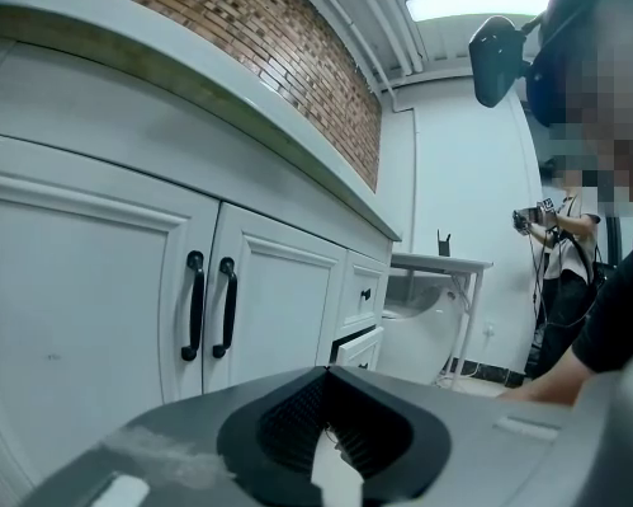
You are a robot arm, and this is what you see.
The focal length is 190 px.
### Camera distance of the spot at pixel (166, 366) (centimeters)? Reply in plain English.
From where the picture was taken, the spot at pixel (166, 366) is about 15.9 cm away.

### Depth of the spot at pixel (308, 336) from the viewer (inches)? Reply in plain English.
The spot at pixel (308, 336) lies at roughly 13.8 in from the camera.

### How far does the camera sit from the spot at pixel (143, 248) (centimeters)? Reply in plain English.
Seen from the camera, the spot at pixel (143, 248) lies at a depth of 15.0 cm.

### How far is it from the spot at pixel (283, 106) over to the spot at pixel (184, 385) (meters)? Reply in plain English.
Taking depth into account, the spot at pixel (283, 106) and the spot at pixel (184, 385) are 0.360 m apart.

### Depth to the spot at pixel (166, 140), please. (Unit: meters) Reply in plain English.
In this image, the depth of the spot at pixel (166, 140) is roughly 0.151 m.

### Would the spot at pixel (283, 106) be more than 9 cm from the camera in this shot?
yes

